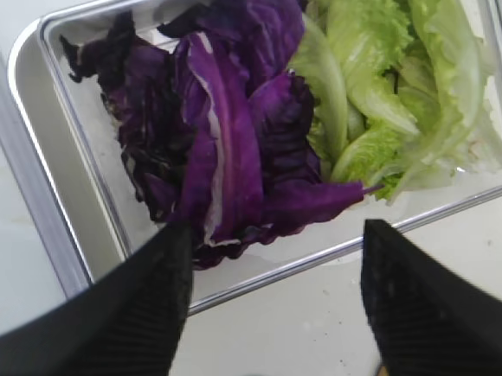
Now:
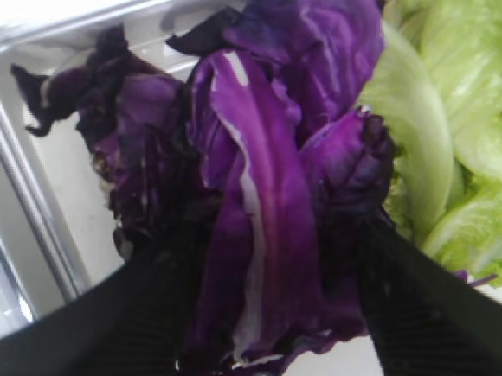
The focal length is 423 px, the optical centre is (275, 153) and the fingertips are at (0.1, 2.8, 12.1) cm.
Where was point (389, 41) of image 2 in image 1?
[306, 26]
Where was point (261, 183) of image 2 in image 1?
[221, 116]
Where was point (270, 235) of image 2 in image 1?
[227, 151]
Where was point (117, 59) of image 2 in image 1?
[126, 33]
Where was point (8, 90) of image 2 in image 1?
[58, 50]
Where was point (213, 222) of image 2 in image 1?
[189, 149]
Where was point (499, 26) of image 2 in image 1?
[369, 14]
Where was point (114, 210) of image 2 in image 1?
[121, 141]
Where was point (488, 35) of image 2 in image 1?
[364, 21]
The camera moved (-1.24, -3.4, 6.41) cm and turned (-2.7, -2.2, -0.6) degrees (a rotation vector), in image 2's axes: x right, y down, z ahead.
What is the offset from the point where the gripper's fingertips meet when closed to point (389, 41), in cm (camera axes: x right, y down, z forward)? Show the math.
Same point in image 1: (306, 26)
Lens distortion: small
With the camera's turn undone = (306, 26) rotated by (2.7, 2.2, 0.6) degrees = (324, 4)
Shift in x = 324 - 389 = -65 px
Pixels from centre = 324 - 275 = 49 px
Depth = (focal length * move right - pixels from centre * move ahead) / shift = (423 * (-1.24) - 49 * 6.41) / (-65) = (-524.52 - 314.09) / (-65) = -838.61 / (-65) = 12.9 cm
Right of the camera = (x - centre x) * depth / focal length = (389 - 275) * 12.9 / 423 = 3.5 cm
Down from the camera = (y - centre y) * depth / focal length = (41 - 153) * 12.9 / 423 = -3.4 cm
Offset = (right, down, depth) - fingertips = (3.5, -3.4, 12.9) - (0.1, 2.8, 12.1) = (3.4, -6.2, 0.8) cm
Between the fingers? no
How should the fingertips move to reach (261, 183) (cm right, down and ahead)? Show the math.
Same point in image 1: (221, 116)
Lens distortion: small
With the camera's turn undone = (221, 116) rotated by (2.7, 2.2, 0.6) degrees = (238, 96)
Shift in y = 96 - 183 = -87 px
Pixels from centre = 96 - 153 = -57 px
Depth = (focal length * move down - pixels from centre * move ahead) / shift = (423 * (-3.4) - (-57) * 6.41) / (-87) = (-1438.2 - (-365.37)) / (-87) = -1072.83 / (-87) = 12.3 cm
Right of the camera = (x - centre x) * depth / focal length = (261 - 275) * 12.3 / 423 = -0.4 cm
Down from the camera = (y - centre y) * depth / focal length = (183 - 153) * 12.3 / 423 = 0.9 cm
Offset = (right, down, depth) - fingertips = (-0.4, 0.9, 12.3) - (0.1, 2.8, 12.1) = (-0.5, -1.9, 0.2) cm
Between the fingers? maybe
